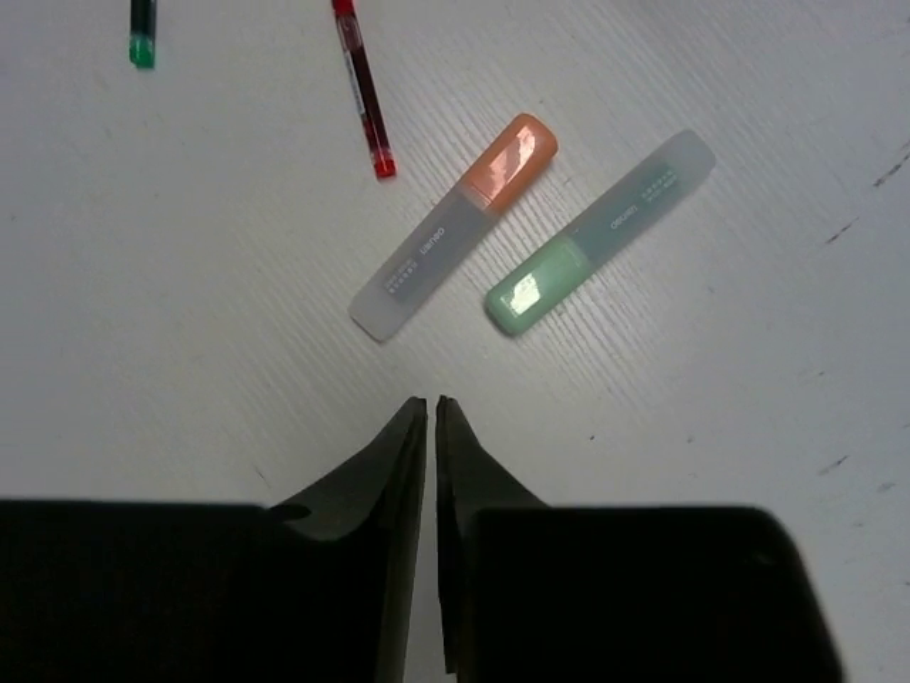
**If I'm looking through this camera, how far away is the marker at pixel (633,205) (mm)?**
245 millimeters

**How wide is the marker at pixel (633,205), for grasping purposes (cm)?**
2.2 centimeters

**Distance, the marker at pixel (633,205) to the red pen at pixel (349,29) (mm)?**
152 millimeters

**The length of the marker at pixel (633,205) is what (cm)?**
12.3 centimeters

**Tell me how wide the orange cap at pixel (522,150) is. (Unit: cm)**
2.4 centimeters

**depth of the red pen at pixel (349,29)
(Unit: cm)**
25.3 centimeters

